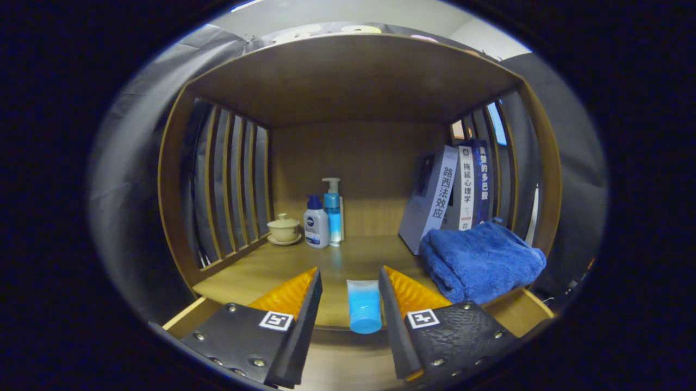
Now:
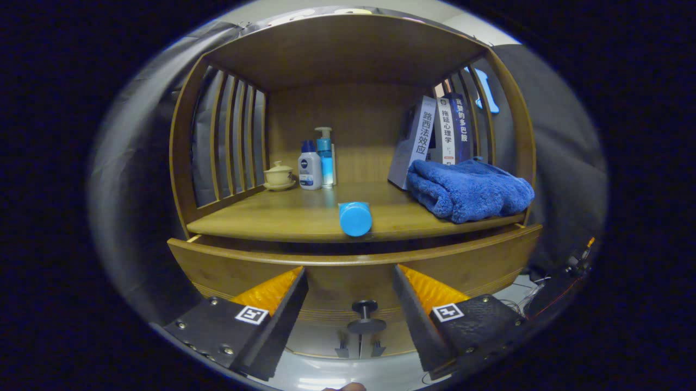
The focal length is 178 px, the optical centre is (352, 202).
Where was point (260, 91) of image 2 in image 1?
[262, 127]
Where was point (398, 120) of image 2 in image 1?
[412, 167]
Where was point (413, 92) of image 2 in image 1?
[429, 131]
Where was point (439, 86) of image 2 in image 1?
[458, 123]
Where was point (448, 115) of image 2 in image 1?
[469, 169]
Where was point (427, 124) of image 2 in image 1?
[446, 183]
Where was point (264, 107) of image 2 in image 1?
[267, 146]
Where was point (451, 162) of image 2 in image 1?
[468, 223]
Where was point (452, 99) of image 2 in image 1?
[475, 148]
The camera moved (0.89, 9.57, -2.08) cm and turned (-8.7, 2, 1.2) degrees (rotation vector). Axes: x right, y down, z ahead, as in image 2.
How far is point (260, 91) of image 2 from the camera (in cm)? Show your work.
Same point in image 1: (262, 127)
Lens distortion: too large to triangulate
Estimated depth ~ 38.4 cm
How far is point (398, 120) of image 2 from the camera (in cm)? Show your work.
Same point in image 1: (412, 167)
Lens distortion: too large to triangulate
Estimated depth ~ 46.5 cm
